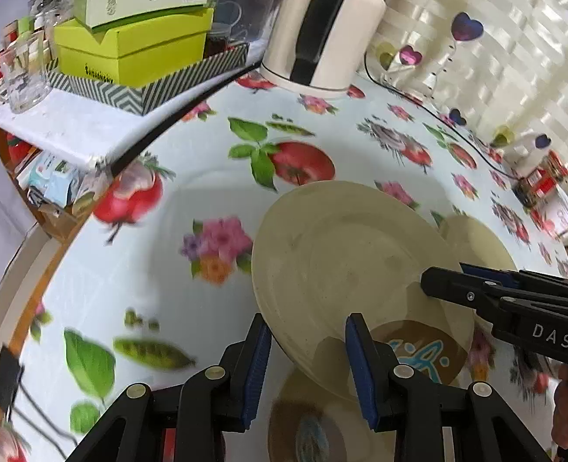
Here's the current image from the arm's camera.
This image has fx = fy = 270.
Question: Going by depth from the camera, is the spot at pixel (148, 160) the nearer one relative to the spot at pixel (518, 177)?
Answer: Yes.

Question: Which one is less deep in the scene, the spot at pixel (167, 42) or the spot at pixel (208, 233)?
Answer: The spot at pixel (208, 233).

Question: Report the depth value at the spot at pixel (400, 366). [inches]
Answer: 2.9in.

